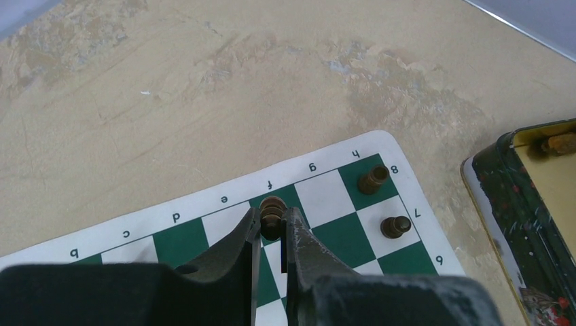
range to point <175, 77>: 0.260m
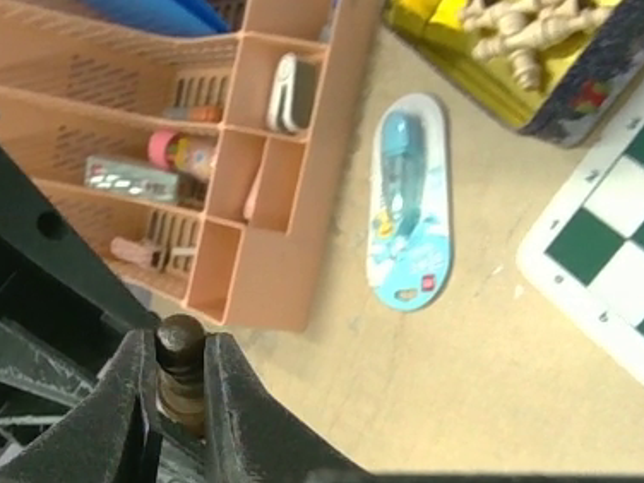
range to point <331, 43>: 0.629m
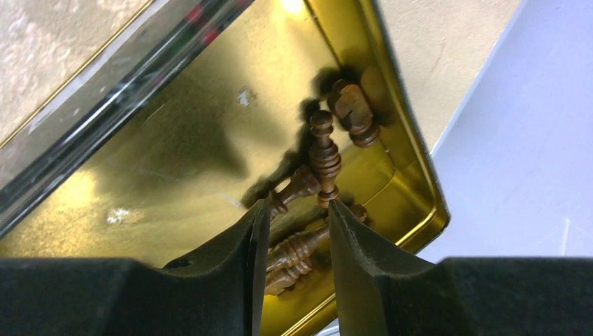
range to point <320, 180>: 0.161m
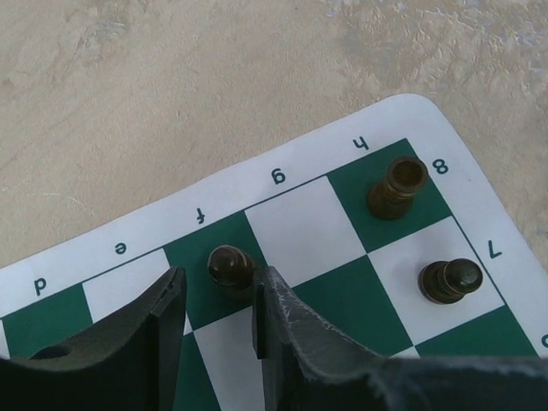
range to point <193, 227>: 0.170m
